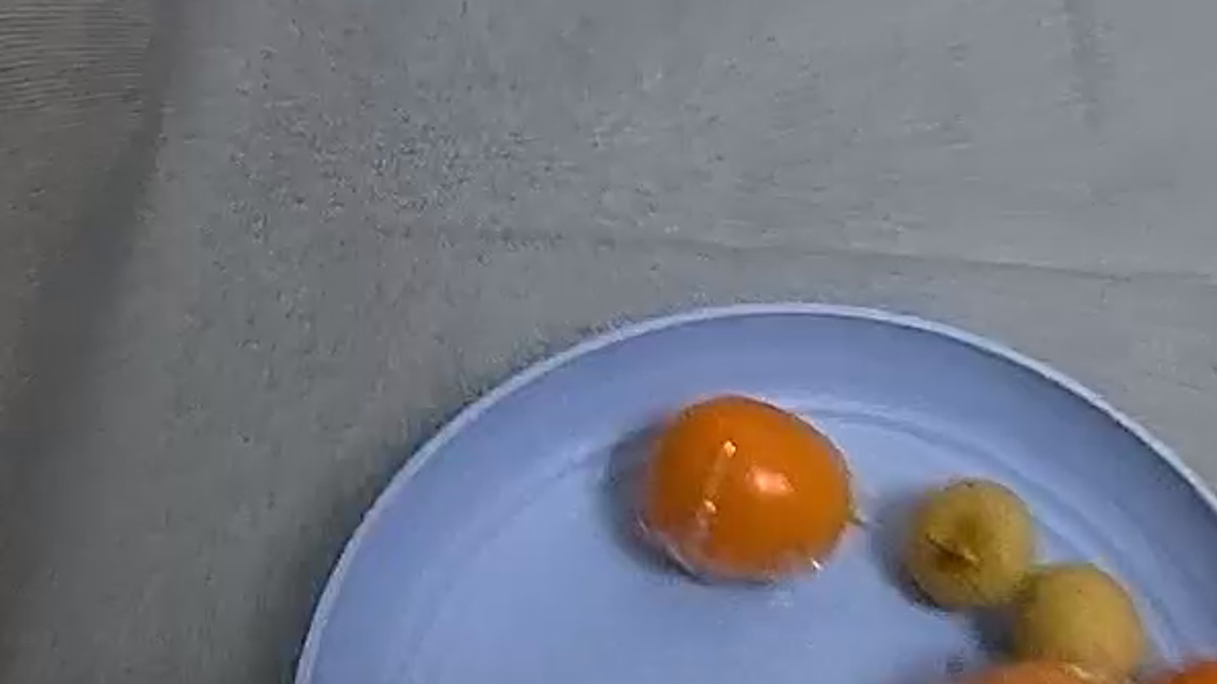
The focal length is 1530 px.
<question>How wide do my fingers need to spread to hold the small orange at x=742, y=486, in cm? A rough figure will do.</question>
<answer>4 cm</answer>
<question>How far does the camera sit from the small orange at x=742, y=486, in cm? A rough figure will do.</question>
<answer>28 cm</answer>
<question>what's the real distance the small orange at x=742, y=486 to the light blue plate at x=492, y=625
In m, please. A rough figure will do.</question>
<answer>0.05 m</answer>
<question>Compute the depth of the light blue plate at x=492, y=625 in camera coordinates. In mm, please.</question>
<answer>280 mm</answer>
